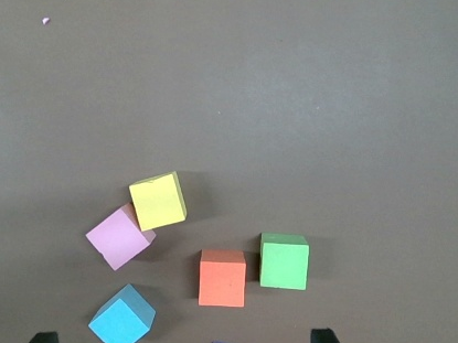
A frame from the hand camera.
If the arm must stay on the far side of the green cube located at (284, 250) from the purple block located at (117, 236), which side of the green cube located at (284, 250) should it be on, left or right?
right

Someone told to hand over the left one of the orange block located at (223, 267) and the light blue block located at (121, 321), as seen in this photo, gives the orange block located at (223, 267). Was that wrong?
yes

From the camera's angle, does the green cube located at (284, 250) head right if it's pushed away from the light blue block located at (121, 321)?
yes

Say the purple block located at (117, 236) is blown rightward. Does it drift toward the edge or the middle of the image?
the middle

